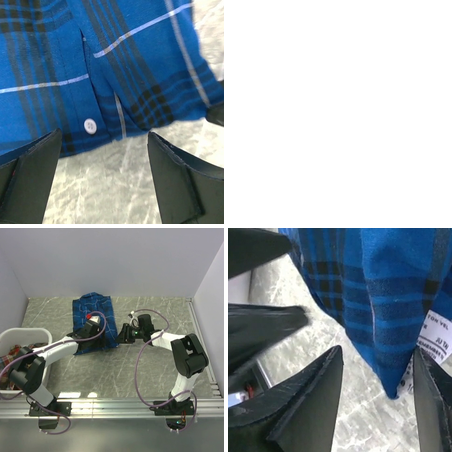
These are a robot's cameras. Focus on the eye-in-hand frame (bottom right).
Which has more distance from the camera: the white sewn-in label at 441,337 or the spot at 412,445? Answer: spot at 412,445
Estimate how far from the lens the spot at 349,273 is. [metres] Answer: 0.160
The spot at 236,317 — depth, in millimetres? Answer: 173
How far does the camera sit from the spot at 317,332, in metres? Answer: 0.360
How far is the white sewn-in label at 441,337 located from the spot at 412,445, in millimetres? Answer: 127
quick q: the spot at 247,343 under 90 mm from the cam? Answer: no
